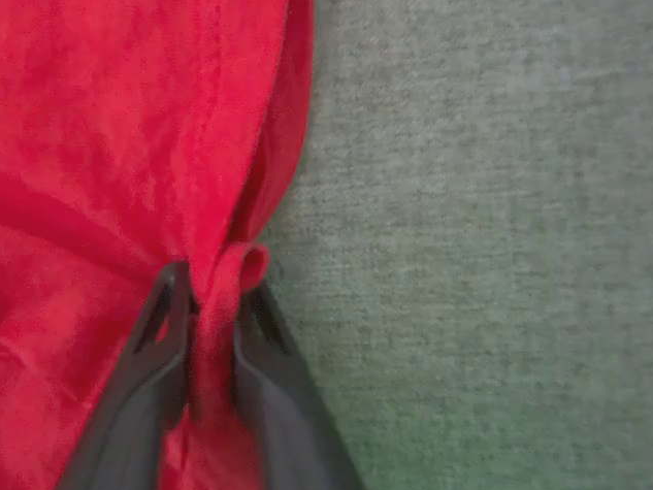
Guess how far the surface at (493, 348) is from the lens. ~0.101 metres
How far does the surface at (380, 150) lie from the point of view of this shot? ~0.100 metres
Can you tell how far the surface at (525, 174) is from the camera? ~0.101 metres
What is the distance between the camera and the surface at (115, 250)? ~0.096 metres
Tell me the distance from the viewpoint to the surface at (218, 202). ~0.092 metres
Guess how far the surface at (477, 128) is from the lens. ~0.100 metres
